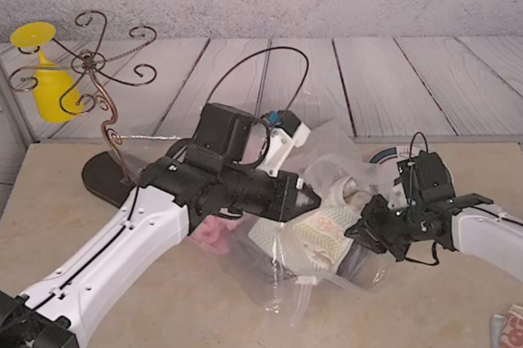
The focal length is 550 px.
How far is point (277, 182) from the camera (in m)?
0.716
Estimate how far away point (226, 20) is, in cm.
105.6
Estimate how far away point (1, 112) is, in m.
1.170
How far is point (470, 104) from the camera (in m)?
1.213
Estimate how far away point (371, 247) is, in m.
0.898
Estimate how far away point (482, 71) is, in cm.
114.6
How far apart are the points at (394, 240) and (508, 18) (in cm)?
51.6
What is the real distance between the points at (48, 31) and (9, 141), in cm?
37.7
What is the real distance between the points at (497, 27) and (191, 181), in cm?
77.0
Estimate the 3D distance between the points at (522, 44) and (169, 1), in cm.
69.4
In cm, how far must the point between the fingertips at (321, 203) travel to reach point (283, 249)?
9.6
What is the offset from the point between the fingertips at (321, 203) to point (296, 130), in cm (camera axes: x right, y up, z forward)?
-3.9, 10.1, -4.7
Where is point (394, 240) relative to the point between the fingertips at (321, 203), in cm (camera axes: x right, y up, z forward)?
12.2, -6.0, 7.1
